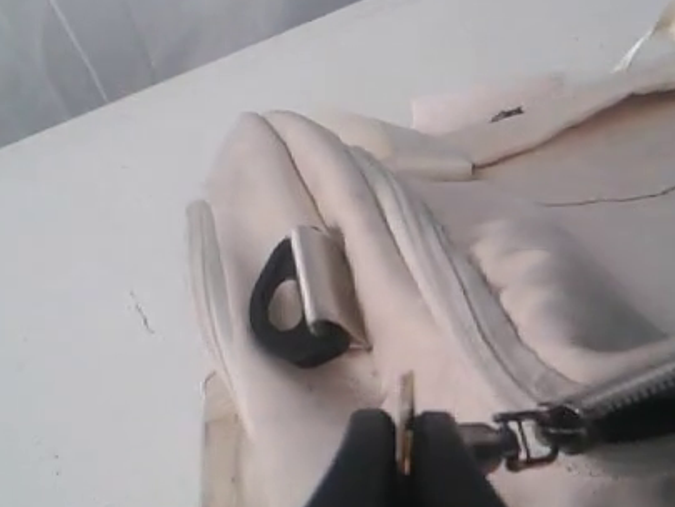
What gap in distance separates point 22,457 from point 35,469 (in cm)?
1.3

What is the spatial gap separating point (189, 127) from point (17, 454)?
30.1 cm

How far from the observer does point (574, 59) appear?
1.989ft

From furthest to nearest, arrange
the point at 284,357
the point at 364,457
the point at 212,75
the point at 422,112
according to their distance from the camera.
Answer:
the point at 212,75, the point at 422,112, the point at 284,357, the point at 364,457

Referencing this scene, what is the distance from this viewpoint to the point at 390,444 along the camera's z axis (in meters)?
0.103

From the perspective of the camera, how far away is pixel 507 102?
53.6cm

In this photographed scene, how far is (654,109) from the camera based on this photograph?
1.422 feet

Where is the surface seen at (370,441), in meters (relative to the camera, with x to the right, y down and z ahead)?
(0.004, 0.024, 0.103)

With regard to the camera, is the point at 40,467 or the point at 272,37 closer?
the point at 40,467

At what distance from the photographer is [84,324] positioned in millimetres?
500

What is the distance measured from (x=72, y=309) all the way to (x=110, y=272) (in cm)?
3.4

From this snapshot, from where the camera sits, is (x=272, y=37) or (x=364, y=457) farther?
(x=272, y=37)

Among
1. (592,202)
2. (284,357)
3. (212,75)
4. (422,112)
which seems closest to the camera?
(284,357)

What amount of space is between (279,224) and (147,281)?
221 millimetres

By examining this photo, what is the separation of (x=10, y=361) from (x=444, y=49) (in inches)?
15.48

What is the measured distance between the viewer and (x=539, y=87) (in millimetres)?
542

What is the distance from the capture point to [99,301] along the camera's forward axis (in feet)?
1.684

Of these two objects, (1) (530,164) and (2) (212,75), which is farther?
(2) (212,75)

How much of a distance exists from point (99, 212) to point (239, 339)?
321 mm

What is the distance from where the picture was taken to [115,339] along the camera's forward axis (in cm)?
48.4

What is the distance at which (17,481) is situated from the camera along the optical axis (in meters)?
0.421

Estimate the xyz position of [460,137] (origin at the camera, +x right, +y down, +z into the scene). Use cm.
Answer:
(7.0, -6.5, 45.8)

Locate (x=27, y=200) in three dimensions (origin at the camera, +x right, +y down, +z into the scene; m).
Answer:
(-0.225, -0.038, 0.616)
